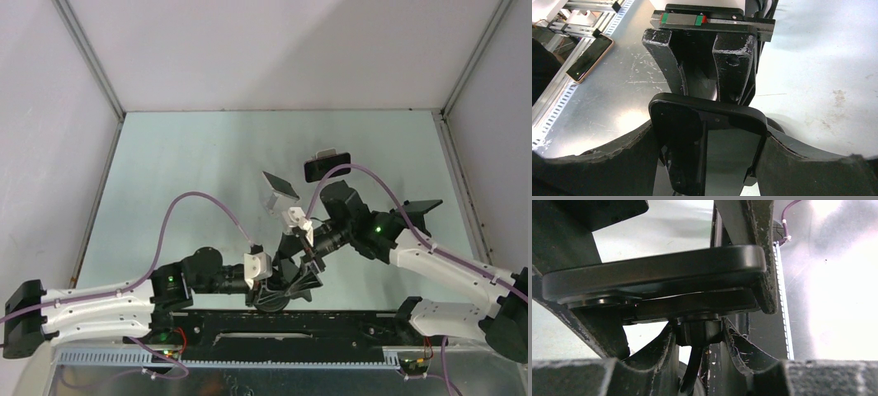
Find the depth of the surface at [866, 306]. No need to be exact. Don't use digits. thirty-six centimetres
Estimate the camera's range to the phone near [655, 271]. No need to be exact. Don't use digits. five centimetres
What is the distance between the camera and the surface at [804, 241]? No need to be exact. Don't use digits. forty-three centimetres
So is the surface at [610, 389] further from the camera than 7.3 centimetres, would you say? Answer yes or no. no
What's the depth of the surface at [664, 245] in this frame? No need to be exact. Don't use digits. forty-one centimetres
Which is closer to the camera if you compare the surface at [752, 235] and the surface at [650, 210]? the surface at [752, 235]
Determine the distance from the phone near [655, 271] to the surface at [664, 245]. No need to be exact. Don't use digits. thirty-seven centimetres
